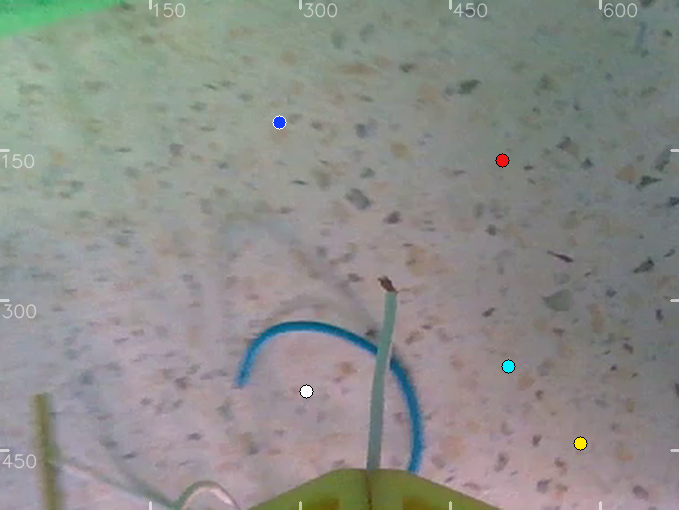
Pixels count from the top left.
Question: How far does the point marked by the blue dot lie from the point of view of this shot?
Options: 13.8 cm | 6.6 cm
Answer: 13.8 cm

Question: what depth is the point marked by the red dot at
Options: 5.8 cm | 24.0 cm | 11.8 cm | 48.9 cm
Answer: 11.8 cm

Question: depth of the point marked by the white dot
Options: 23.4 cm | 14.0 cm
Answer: 14.0 cm

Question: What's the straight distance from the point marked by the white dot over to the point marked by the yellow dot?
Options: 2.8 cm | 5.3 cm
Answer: 5.3 cm

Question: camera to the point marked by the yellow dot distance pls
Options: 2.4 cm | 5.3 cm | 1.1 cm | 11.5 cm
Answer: 11.5 cm

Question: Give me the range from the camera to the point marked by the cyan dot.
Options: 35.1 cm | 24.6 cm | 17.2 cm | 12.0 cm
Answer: 12.0 cm

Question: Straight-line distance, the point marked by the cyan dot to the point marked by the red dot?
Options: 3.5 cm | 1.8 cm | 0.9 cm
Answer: 3.5 cm

